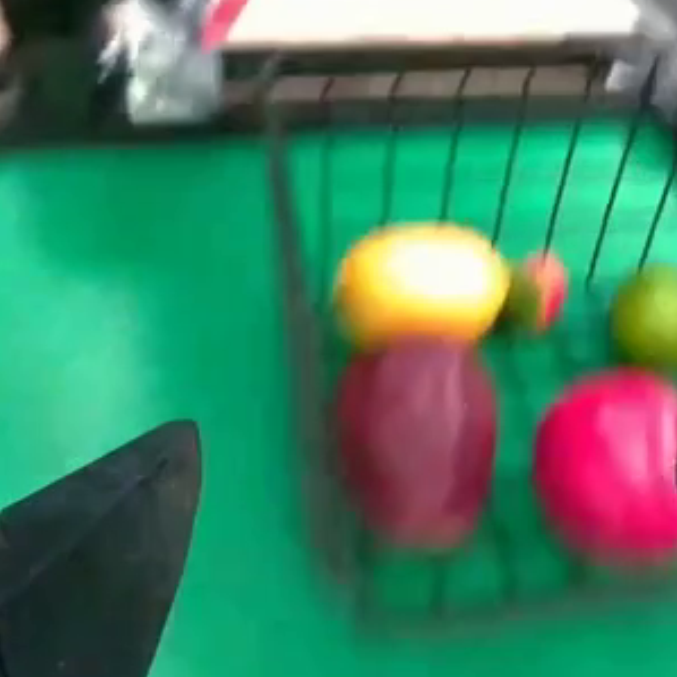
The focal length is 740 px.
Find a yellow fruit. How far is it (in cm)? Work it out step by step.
Pixel: (420, 279)
Edges: (335, 289), (511, 278)
Span in pixels = √((511 - 335)² + (289 - 278)²) = 176 px
Physical span ≈ 8.1 cm
Depth = focal length · physical span / span in pixels = 740 · 8.1 / 176 = 34.1 cm
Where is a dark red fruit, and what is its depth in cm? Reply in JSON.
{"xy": [420, 435], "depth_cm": 26.3}
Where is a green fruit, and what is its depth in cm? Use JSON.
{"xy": [660, 320], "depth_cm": 33.7}
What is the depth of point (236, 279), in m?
0.371
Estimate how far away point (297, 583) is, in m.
0.285
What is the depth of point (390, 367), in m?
0.274
